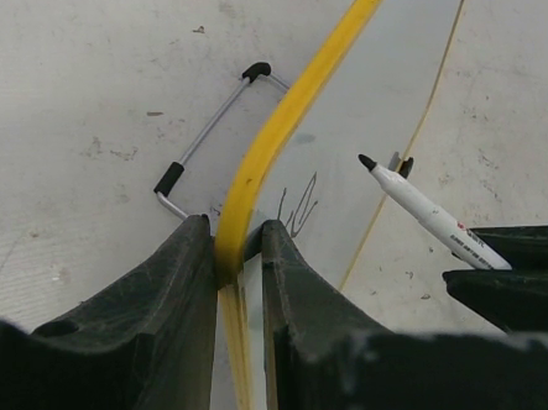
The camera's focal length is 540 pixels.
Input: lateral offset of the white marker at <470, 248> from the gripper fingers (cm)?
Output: That's 8.7 centimeters right.
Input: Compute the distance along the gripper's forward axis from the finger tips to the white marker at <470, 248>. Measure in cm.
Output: Roughly 2.4 centimeters ahead of the tips.
